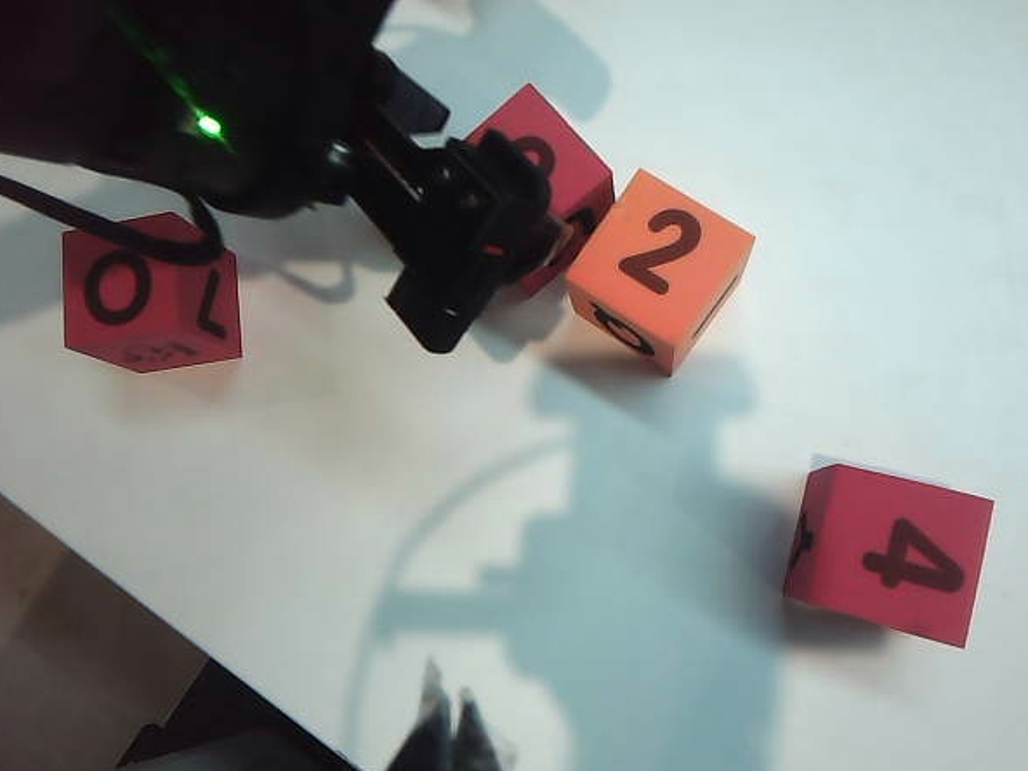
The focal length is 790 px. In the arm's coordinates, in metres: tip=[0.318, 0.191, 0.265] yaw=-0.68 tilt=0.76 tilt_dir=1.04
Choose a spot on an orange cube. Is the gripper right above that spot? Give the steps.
Orange cube: pixel (660, 264)
Spot straight below the gripper: (590, 619)
Gap right in the image ≈ 0.029 m
Gap up in the image ≈ 0.131 m
Image right, in the arm's axes = (cos(yaw), sin(yaw)) = (cos(-0.68), sin(-0.68)) = (0.778, -0.629)
Image up, in the arm's axes = (-sin(yaw), cos(yaw)) = (0.629, 0.778)
Move = gap right * image right + gap up * image up = 0.029 * (0.778, -0.629) + 0.131 * (0.629, 0.778) = (0.105, 0.084) m
Goal = tip + move = (0.318, 0.191) + (0.105, 0.084) = (0.423, 0.275) m
Length of the move = sqrt(0.105^2 + 0.084^2) = 0.134 m
Lined up (within 0.02 m)? 0.134 >= 0.02, so no
